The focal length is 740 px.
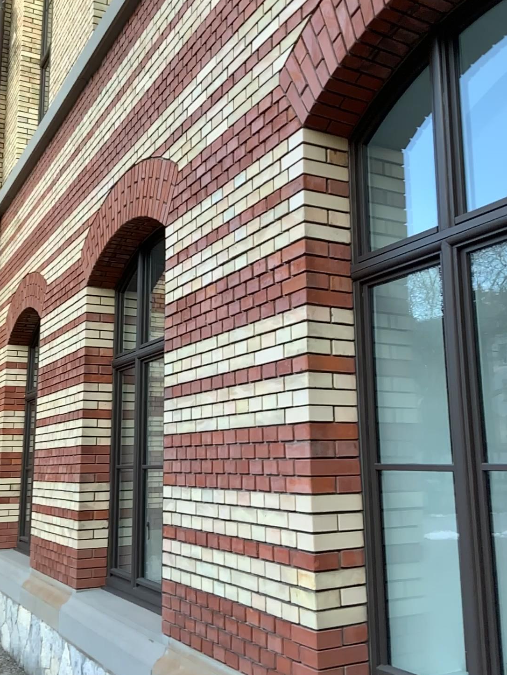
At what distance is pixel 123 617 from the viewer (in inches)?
187

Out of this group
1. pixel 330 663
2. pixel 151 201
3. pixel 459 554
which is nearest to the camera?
pixel 459 554

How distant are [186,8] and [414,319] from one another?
8.23 ft

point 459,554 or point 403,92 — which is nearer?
point 459,554

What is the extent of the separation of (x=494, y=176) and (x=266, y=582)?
217 centimetres

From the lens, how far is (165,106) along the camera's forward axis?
469 cm

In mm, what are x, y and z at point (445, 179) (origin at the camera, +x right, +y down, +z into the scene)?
(834, -685, 3199)

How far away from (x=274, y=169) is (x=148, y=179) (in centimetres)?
180

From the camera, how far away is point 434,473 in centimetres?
325

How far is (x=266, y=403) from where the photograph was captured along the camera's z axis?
3.27m

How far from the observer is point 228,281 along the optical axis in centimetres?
368

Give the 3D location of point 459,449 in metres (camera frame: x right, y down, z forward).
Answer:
(0.70, 0.38, 2.53)

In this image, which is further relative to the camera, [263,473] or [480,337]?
[263,473]

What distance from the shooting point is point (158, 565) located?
172 inches

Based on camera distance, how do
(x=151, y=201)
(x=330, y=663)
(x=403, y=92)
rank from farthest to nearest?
1. (x=151, y=201)
2. (x=403, y=92)
3. (x=330, y=663)

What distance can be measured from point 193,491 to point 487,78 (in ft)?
8.08

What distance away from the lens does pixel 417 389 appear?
11.0 feet

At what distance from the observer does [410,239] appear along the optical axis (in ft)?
9.85

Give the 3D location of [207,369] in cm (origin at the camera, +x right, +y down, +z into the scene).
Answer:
(-24, 16, 382)

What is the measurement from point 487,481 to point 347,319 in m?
0.83

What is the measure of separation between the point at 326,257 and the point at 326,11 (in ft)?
3.36

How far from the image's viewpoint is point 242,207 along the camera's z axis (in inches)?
142
